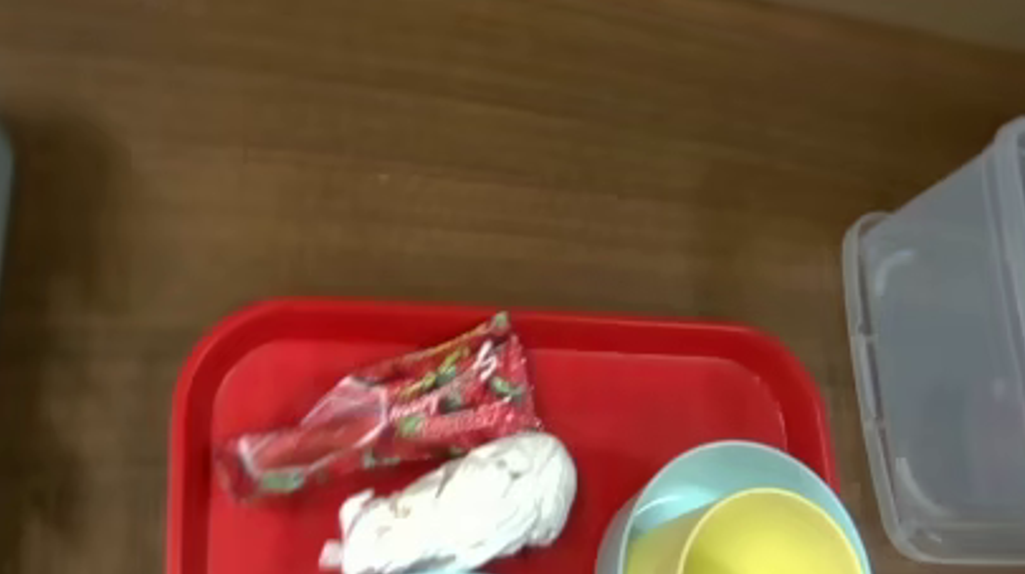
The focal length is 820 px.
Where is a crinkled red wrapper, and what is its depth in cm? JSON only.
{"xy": [436, 400], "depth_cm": 34.1}
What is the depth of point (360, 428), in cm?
32.6
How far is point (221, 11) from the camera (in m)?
0.374
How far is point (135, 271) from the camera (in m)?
0.334
